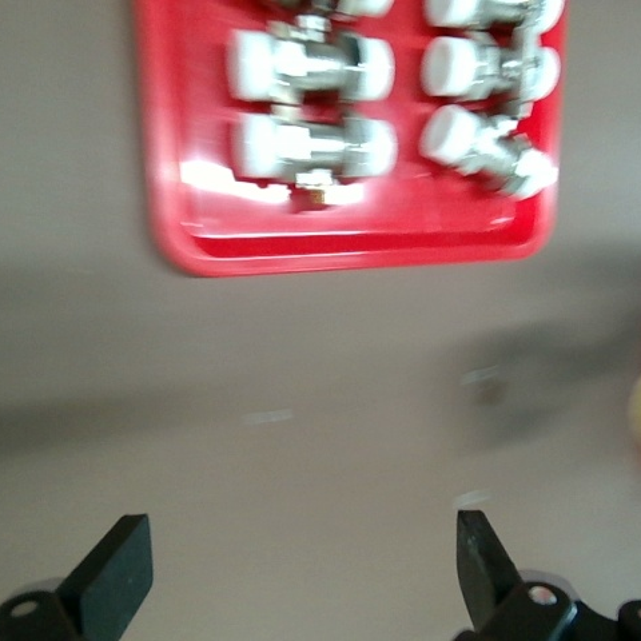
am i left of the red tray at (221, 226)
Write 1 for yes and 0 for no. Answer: 0
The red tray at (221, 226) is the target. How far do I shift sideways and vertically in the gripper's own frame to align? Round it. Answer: left by 8 cm, then up by 12 cm
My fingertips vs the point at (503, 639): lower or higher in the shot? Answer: higher
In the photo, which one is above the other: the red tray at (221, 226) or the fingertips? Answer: the red tray at (221, 226)
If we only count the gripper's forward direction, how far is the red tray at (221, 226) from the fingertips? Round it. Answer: roughly 22 cm
